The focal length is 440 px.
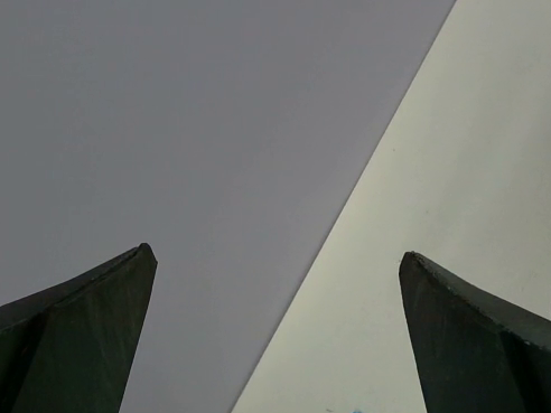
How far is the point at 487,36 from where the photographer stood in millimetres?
664

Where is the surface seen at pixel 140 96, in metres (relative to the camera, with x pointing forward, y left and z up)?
(0.504, 0.153, 0.125)

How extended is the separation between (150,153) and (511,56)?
0.528 meters

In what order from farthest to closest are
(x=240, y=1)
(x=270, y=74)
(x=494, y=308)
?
(x=270, y=74)
(x=240, y=1)
(x=494, y=308)

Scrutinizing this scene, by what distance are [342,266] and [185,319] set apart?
255 mm

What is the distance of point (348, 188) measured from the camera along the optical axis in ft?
2.430

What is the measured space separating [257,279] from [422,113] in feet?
1.234

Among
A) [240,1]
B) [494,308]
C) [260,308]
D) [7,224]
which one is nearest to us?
[494,308]

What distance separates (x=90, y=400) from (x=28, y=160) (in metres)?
0.426

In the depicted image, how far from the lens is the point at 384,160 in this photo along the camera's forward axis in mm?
720

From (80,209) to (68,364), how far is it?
1.477 ft

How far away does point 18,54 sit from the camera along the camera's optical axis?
16.93 inches

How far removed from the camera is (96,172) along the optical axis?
505 mm

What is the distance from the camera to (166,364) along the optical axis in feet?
2.135

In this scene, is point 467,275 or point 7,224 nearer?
point 7,224

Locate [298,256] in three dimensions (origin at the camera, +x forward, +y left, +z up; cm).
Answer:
(72.7, -3.9, -8.4)

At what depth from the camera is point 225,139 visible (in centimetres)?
58.2

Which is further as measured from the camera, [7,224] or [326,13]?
[326,13]

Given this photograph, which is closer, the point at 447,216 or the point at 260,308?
the point at 447,216

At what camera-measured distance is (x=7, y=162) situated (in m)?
0.455

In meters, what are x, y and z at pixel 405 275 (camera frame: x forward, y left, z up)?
(0.141, -0.043, -0.023)

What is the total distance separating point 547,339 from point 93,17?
0.494 metres

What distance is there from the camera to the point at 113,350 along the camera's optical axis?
0.119 m
